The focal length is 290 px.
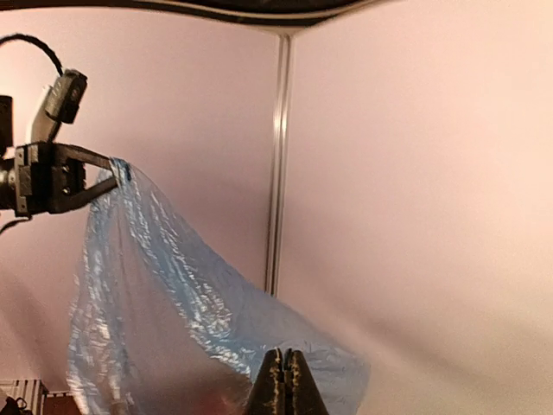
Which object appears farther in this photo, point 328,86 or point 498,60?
point 328,86

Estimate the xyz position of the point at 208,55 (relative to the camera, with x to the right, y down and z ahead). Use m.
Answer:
(-0.171, -0.356, 0.621)

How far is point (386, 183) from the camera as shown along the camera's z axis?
0.501 metres

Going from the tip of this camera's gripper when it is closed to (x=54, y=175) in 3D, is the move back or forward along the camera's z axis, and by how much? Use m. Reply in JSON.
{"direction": "forward", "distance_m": 0.124}

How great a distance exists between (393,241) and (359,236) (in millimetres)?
84

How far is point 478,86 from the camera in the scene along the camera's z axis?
335 mm

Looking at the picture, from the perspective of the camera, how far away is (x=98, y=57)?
0.487 m

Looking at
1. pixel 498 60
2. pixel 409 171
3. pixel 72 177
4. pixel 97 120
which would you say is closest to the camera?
pixel 72 177

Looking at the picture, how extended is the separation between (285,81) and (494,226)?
0.613m

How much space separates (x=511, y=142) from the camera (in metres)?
0.303

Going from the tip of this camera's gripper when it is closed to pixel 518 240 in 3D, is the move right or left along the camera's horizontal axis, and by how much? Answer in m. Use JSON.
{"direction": "right", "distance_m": 0.317}

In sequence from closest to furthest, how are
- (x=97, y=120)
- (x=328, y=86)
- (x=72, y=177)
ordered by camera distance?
(x=72, y=177) < (x=97, y=120) < (x=328, y=86)

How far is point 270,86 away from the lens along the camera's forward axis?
0.728 m

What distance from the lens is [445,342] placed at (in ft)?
1.277

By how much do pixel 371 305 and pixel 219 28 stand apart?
0.712 m

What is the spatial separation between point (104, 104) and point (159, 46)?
0.582 ft

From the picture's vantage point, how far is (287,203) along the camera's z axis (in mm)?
769

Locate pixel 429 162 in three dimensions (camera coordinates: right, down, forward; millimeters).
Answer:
(238, -68, 424)

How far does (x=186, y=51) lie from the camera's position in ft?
1.932

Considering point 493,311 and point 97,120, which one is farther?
point 97,120

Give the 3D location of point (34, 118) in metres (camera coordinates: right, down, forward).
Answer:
(-0.237, -0.084, 0.203)

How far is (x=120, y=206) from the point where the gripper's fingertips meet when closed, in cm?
22.2

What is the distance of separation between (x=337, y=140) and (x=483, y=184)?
32.5cm

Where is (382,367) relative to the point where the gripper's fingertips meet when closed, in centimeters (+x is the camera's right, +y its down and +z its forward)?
(19.9, 26.3, 40.3)

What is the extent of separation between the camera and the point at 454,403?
0.354 metres

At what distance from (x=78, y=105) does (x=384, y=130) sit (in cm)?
47.1

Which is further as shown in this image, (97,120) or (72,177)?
(97,120)
